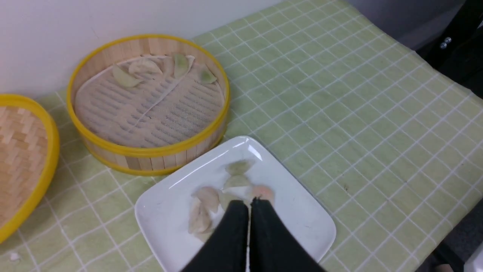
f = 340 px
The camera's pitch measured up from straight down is 35°.
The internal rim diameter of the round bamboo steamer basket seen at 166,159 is 24.6 cm.
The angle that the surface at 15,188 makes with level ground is 25°.
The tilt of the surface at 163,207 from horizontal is 12°.
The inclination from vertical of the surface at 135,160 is 1°.
